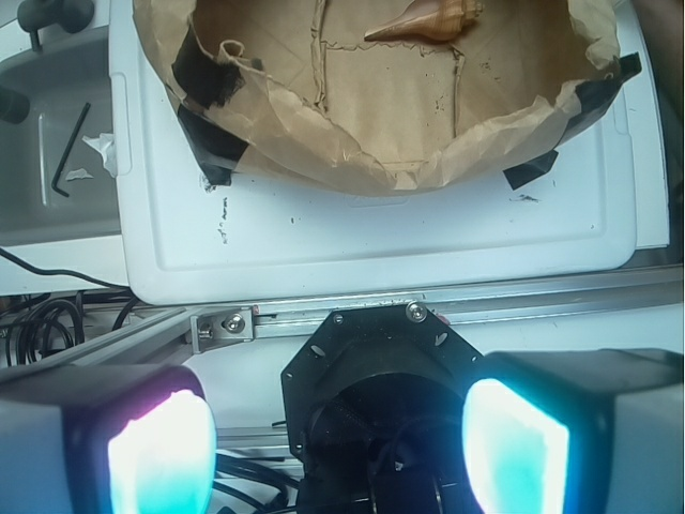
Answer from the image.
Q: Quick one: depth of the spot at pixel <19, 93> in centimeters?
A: 29.9
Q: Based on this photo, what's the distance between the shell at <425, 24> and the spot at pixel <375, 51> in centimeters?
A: 4.3
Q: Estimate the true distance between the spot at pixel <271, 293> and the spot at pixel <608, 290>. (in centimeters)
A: 27.2
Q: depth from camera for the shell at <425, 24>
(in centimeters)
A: 25.5
